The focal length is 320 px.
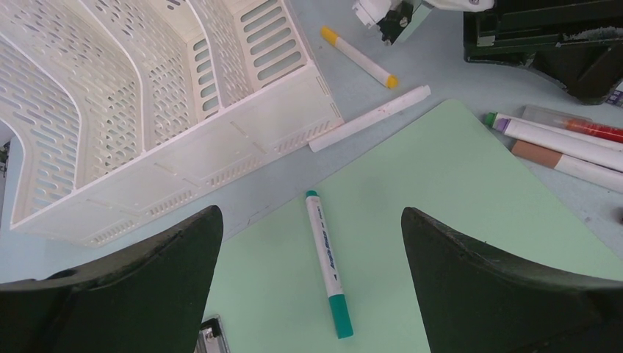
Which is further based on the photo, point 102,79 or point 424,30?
point 102,79

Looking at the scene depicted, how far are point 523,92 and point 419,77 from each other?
8.8cm

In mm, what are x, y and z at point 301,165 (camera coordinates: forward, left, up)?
(313, 11, 12)

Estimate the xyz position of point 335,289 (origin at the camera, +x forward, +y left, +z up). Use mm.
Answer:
(246, -17, -87)

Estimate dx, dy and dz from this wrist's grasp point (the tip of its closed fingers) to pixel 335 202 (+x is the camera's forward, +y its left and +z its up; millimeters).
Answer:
(134, -21, -5)

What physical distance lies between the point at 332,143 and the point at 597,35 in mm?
199

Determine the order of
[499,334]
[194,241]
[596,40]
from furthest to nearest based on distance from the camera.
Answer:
[596,40]
[194,241]
[499,334]

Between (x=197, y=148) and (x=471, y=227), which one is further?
(x=197, y=148)

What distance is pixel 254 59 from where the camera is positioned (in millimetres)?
392

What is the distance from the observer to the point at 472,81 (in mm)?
282

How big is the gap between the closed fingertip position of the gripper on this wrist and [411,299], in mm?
133

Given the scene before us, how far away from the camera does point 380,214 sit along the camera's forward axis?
265 mm

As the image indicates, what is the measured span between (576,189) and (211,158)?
0.29 m

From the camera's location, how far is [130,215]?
0.33m

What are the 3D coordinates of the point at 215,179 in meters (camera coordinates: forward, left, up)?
(0.324, 0.100, -0.002)

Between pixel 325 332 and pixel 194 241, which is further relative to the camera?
pixel 325 332

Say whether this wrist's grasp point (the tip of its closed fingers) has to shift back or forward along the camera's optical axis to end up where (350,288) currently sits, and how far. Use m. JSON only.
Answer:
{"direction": "forward", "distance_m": 0.101}

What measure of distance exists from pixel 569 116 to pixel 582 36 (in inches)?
2.98

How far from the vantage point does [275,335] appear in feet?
0.84

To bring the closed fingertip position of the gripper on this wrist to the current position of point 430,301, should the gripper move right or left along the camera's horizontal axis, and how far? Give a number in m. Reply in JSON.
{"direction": "right", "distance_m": 0.044}

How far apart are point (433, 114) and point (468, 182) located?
0.07m

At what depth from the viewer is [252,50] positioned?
40.3 cm

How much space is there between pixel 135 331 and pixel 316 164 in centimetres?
23.8

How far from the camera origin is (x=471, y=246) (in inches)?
3.73

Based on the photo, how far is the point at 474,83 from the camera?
0.28m

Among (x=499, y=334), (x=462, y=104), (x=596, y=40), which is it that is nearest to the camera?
(x=499, y=334)

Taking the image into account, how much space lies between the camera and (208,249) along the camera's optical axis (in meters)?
0.13
